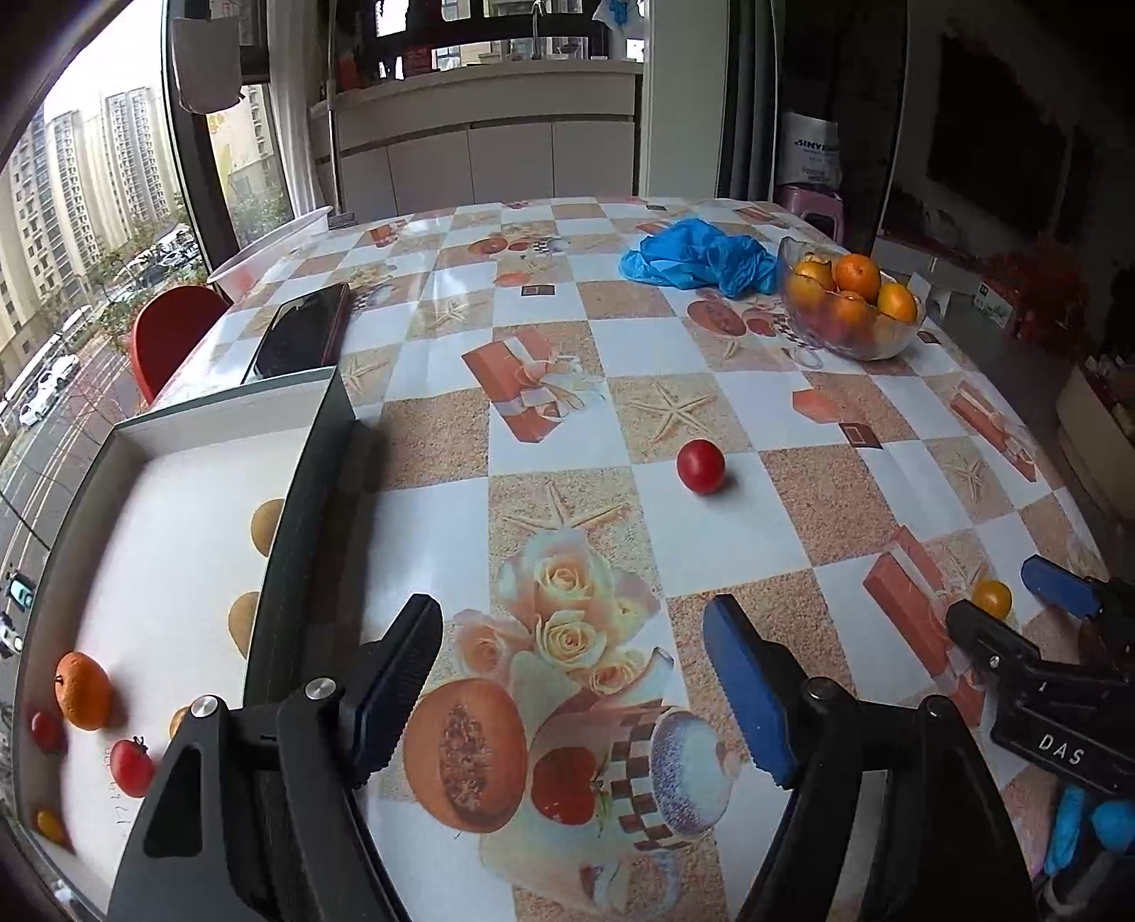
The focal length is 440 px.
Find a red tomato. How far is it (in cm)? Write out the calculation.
Position in the image: (699, 459)
Edge pixels: (700, 439), (700, 493)
Span in the image = 493 - 439 = 54 px
Physical span ~ 2.3 cm
Depth = focal length * physical span / span in the image = 440 * 2.3 / 54 = 18.7 cm
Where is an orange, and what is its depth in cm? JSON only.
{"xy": [853, 273], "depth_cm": 25.4}
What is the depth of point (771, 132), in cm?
102.7
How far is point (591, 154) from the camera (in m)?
1.211
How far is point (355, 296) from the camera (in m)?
0.336
